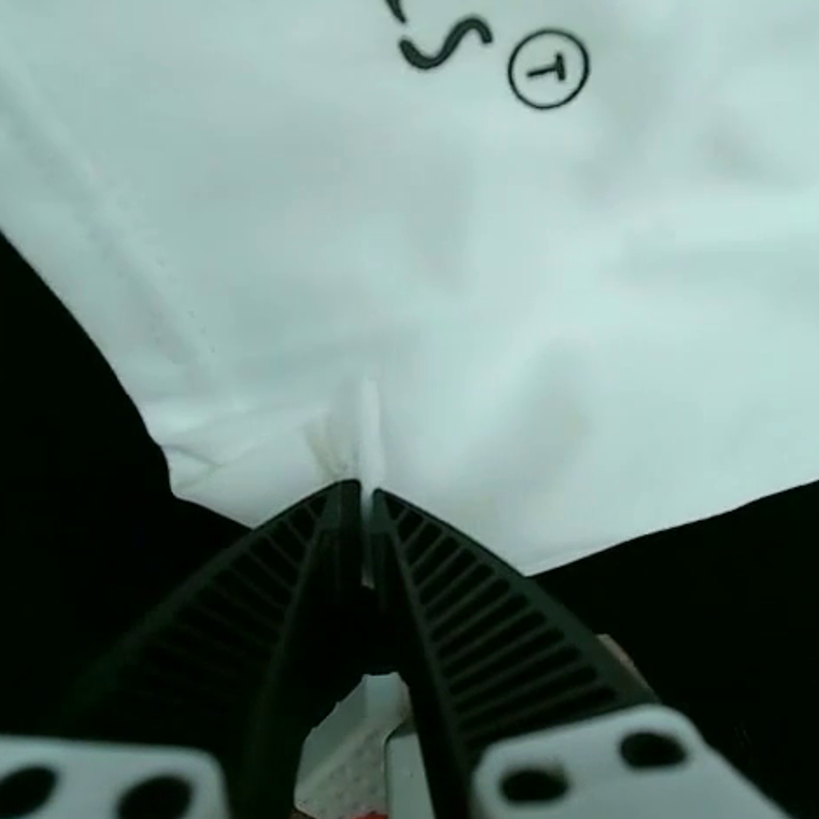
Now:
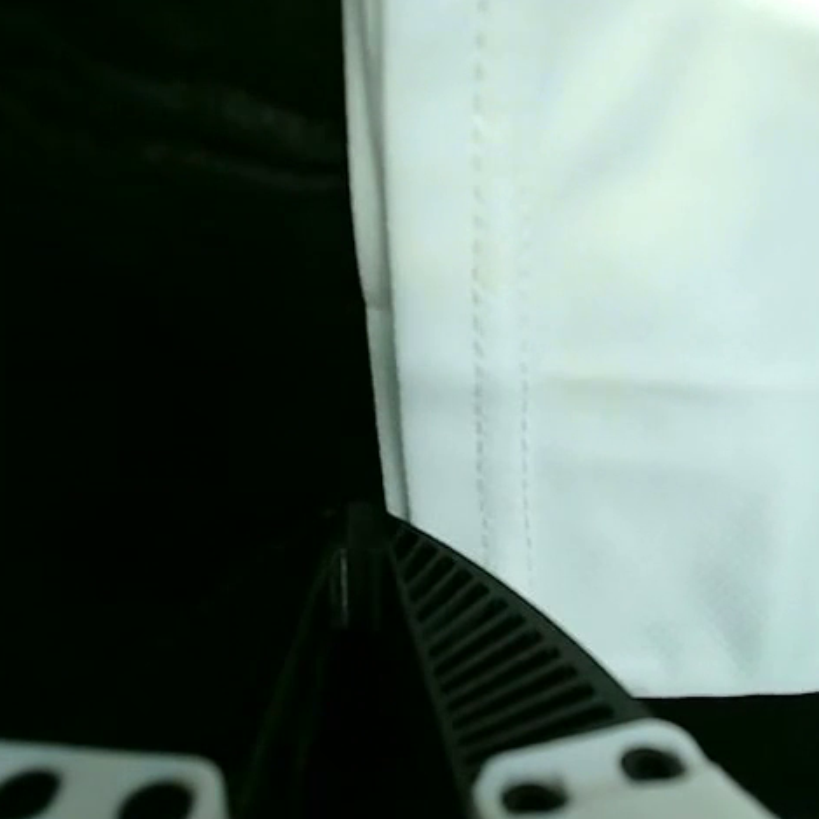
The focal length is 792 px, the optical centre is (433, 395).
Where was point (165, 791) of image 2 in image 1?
on the gripper
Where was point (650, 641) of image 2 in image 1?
[416, 224]
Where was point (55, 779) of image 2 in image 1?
on the gripper
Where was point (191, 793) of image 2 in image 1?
on the gripper
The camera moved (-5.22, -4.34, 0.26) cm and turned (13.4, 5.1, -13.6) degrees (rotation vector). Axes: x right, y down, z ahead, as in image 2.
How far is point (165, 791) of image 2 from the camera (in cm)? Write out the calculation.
In image 1: it moves with the camera, so can't triangulate
Estimated depth ≈ 6.9 cm
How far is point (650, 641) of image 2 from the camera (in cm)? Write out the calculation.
In image 1: (416, 224)
Lens distortion: small
With the camera's turn undone = (416, 224) rotated by (-13.4, -5.1, 13.6) degrees = (365, 402)
Parallax in x = 365 − 650 = -285 px
Pixels from centre = 365 − 433 = -68 px
Depth = (focal length × move right − pixels from centre × move ahead) / parallax = (792 × (-5.22) − (-68) × 0.26) / (-285) = (-4134.24 − (-17.68)) / (-285) = -4116.56 / (-285) = 14.4 cm
